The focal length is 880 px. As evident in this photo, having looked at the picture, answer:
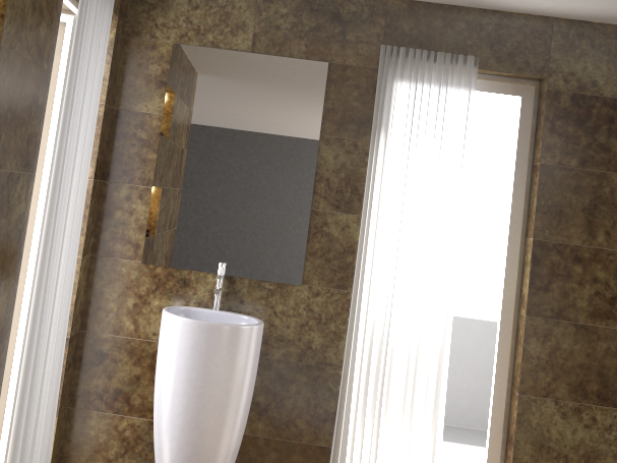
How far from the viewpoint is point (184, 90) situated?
4.20 metres

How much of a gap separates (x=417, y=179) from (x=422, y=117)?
299 millimetres

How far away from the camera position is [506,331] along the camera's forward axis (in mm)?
4414

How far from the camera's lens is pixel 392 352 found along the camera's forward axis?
4.25 metres

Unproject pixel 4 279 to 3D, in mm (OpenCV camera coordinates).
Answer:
(-988, 157, 2845)

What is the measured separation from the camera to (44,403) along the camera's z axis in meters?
3.49

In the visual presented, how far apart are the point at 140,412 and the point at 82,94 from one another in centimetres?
166

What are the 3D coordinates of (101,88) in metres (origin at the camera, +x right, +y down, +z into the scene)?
(-0.88, -0.60, 3.63)

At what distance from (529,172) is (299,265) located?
1218mm

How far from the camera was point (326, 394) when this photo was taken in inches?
169

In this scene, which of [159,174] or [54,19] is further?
[159,174]

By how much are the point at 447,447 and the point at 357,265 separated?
250 cm

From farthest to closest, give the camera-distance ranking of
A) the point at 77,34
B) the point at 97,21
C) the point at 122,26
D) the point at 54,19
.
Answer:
the point at 122,26, the point at 97,21, the point at 77,34, the point at 54,19

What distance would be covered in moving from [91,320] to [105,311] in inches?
2.9

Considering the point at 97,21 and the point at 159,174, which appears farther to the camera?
the point at 159,174

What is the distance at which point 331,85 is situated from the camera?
4233 millimetres

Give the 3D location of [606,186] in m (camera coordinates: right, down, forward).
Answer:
(1.40, -0.22, 4.30)

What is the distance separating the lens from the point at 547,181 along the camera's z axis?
14.1 ft

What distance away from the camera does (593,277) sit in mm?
4318

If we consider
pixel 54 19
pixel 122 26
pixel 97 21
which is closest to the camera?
pixel 54 19

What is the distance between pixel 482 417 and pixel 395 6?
3.74 m

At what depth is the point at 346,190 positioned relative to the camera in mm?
4258

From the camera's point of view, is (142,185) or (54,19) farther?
(142,185)
